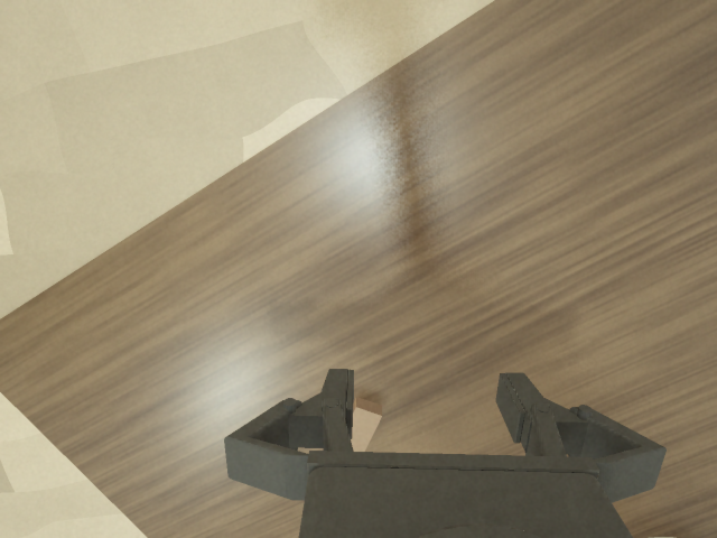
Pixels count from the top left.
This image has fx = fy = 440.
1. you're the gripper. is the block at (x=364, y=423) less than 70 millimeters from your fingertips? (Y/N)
N
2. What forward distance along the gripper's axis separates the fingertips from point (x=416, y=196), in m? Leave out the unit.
0.067
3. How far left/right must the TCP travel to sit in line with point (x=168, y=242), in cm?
left by 13.2
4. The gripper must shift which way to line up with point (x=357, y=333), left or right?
left
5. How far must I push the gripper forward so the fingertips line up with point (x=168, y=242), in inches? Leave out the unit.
2.7
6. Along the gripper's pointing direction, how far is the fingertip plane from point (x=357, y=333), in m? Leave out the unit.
0.067
